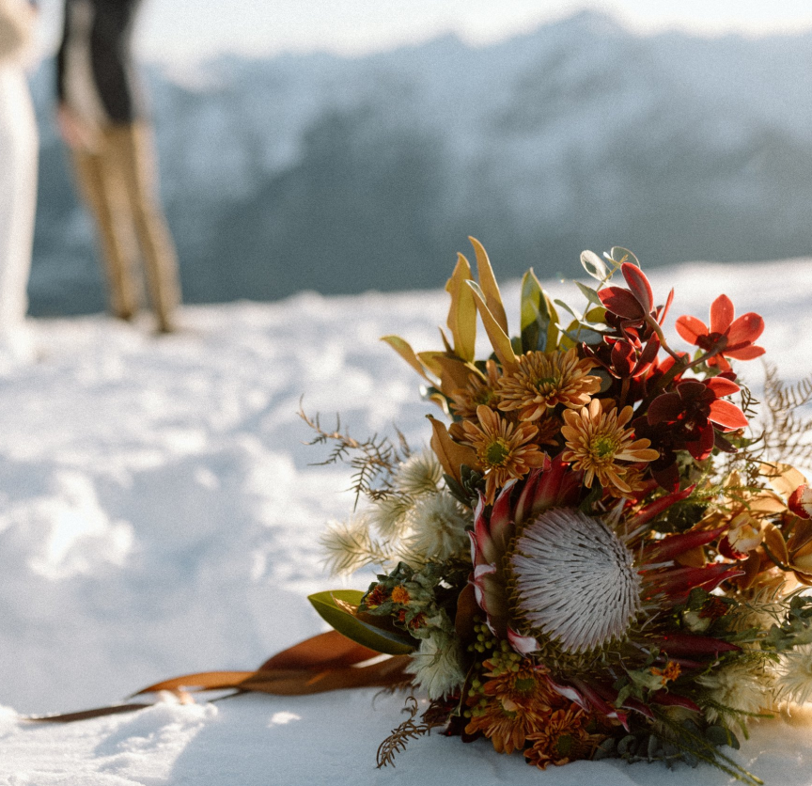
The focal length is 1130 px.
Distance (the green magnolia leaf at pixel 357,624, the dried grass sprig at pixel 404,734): 80 millimetres
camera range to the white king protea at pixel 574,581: 699 millimetres
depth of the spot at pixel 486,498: 717 millimetres
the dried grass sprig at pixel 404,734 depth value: 734 millimetres
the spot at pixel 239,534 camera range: 1316 millimetres
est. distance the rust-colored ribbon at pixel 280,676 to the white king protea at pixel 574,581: 309 millimetres
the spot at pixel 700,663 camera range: 727 millimetres
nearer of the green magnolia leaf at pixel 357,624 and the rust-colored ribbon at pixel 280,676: the green magnolia leaf
